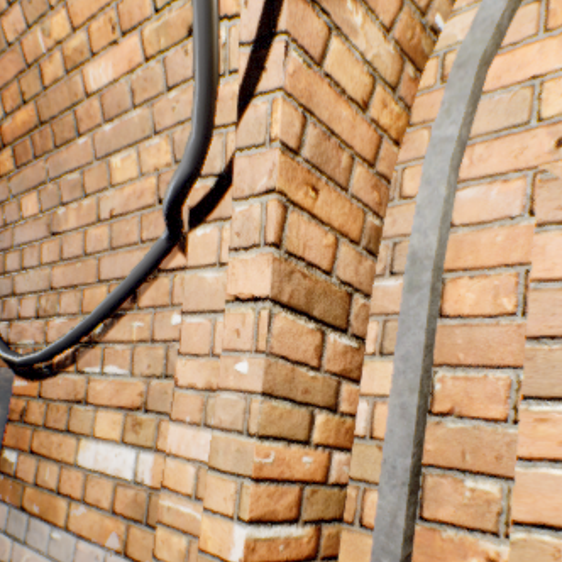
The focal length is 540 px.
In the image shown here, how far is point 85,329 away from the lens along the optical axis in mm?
1577

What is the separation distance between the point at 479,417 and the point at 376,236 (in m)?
0.46

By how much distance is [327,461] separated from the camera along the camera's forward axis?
1.03 meters

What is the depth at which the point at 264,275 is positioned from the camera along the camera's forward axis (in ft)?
3.20

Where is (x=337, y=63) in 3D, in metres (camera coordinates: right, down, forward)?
(0.11, -0.41, 1.11)

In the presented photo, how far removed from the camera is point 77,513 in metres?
1.51

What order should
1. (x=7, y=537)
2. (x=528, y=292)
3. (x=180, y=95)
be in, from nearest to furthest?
1. (x=528, y=292)
2. (x=180, y=95)
3. (x=7, y=537)

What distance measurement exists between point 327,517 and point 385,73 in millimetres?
931

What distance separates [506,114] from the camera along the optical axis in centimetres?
114

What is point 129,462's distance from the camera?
140 centimetres

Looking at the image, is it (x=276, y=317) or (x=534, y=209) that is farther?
(x=534, y=209)

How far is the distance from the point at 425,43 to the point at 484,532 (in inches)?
41.1

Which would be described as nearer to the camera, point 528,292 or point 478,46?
point 528,292

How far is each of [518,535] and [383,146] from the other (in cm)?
83

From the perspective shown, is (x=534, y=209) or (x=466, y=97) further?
(x=466, y=97)

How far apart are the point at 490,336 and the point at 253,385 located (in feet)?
1.50

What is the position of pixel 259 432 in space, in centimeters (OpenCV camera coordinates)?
(-4, 26, 91)

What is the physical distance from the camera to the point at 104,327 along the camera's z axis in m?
1.63

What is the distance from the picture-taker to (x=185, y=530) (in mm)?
1046

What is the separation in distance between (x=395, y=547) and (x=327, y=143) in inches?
30.8

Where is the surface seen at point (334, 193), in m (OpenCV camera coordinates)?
(0.11, -0.17, 1.11)

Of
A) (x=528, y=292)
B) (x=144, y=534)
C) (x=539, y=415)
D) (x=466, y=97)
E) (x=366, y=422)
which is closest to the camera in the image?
(x=539, y=415)

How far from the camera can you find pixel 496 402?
0.95m
